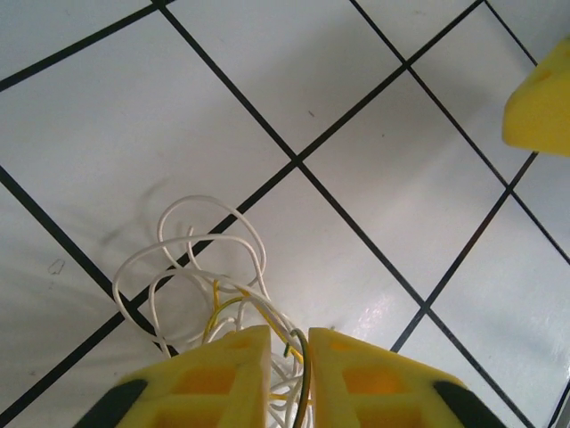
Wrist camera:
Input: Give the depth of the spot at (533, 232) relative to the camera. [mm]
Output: Approx. 217 mm.
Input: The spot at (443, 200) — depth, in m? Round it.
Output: Approx. 0.20 m.
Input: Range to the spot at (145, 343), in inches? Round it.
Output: Approx. 5 in.
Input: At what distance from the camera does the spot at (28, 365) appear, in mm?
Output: Approx. 124 mm.
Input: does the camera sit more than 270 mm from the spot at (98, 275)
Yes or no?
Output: No.
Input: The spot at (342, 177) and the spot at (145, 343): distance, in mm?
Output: Approx. 118 mm.
